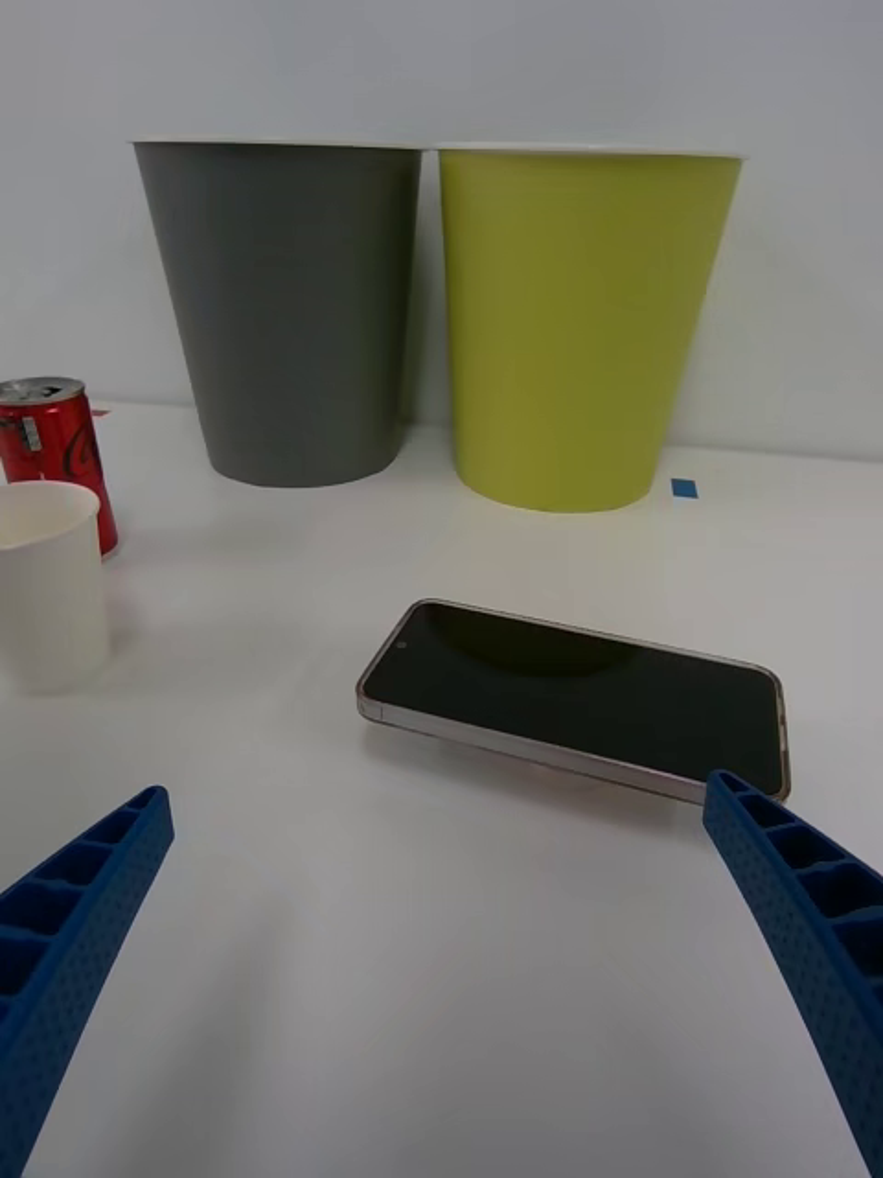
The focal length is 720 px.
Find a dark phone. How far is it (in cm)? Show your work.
Position in the image: (574, 696)
Endpoints: (372, 659), (788, 747)
Apparent size = sqrt((788 - 372)^2 + (747 - 659)^2) = 425 px
Actual size ≈ 16.3 cm
Distance = focal length * actual size / apparent size = 720 * 16.3 / 425 = 27.6 cm
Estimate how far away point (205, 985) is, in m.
0.220
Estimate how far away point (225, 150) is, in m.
0.417
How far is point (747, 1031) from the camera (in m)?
0.212
